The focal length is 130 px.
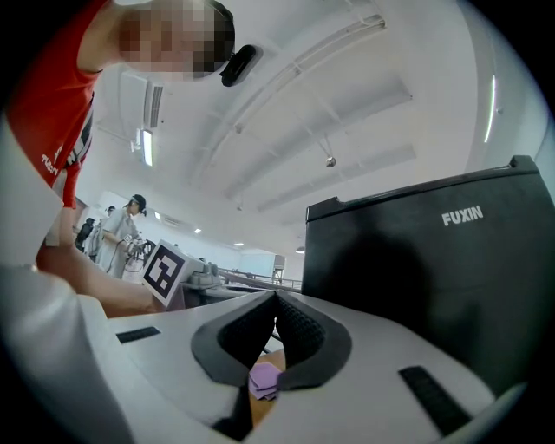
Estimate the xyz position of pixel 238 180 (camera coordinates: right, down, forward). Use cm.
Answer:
(-122.1, -134.8, 394.5)

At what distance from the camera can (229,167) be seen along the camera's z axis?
134.04 inches

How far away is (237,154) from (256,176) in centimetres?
82.4

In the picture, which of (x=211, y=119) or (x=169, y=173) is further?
(x=169, y=173)

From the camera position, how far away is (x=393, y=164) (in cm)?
235.9

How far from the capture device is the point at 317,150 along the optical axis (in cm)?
268.1

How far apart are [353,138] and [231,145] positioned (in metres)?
2.678

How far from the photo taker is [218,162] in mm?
3217

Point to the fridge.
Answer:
(434, 278)

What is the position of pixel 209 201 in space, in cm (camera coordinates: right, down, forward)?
(-270.8, -86.7, 483.8)

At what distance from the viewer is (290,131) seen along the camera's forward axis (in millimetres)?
2319

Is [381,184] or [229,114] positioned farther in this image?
[381,184]

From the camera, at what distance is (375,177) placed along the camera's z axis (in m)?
2.961

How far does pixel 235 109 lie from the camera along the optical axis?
1794 mm

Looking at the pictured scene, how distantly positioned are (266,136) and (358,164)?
7.570 ft

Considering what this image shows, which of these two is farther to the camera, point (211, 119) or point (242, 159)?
point (242, 159)

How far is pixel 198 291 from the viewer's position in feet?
0.521

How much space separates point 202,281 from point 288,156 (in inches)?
122.28
